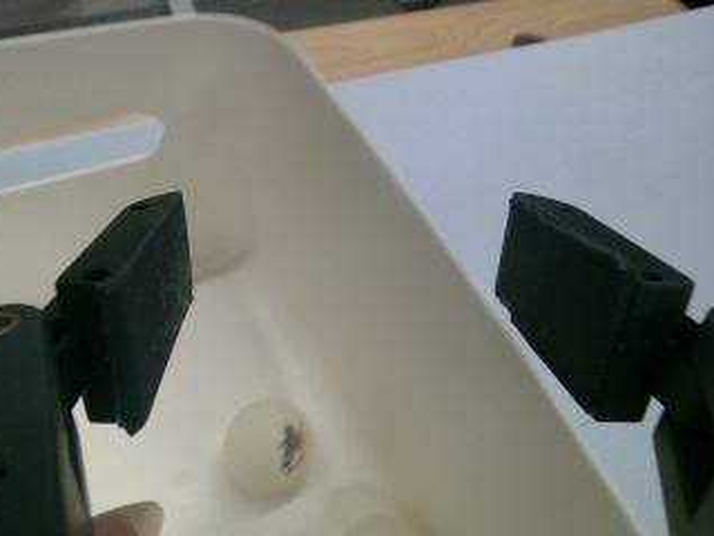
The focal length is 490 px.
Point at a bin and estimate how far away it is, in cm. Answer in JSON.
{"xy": [68, 92], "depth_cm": 17.8}
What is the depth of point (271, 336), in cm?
26.7
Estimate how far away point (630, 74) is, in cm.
45.8
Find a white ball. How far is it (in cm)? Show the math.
Location: (268, 443)
Opposite edges: (234, 485), (302, 417)
Size in the image = √((302 − 234)² + (485 − 417)²) = 96 px
Actual size ≈ 4.5 cm
Depth = focal length × actual size ÷ size in the image = 490 × 4.5 ÷ 96 = 23.0 cm
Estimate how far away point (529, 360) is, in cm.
10.8
